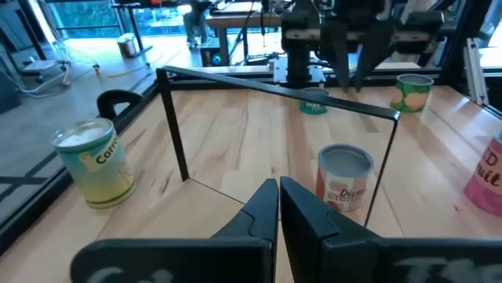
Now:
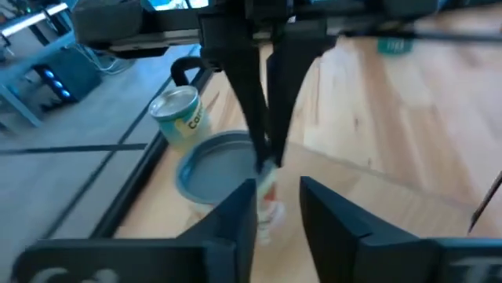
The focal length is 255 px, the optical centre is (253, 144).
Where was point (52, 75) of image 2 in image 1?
out of view
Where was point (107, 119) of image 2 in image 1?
[17, 147]
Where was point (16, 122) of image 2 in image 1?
out of view
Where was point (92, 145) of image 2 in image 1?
out of view
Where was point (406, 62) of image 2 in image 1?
[321, 121]
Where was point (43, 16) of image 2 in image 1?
out of view
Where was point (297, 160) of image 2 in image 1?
[211, 204]
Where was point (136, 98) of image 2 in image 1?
[60, 127]
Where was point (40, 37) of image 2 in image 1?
out of view
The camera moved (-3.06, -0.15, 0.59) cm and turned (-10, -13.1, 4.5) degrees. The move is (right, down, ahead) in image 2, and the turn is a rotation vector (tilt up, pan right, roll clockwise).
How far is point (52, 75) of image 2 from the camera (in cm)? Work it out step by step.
Match in image 1: out of view, so can't triangulate
Depth ≈ 277.9 cm
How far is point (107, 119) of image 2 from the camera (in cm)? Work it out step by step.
Match in image 1: (17, 147)
Lens distortion: small
Without the rotation = (17, 147) rotated by (10, 13.1, -4.5) degrees = (106, 119)
Disparity in x = 106 - 107 = -1 px, too small to triangulate
Depth ≈ 242.6 cm
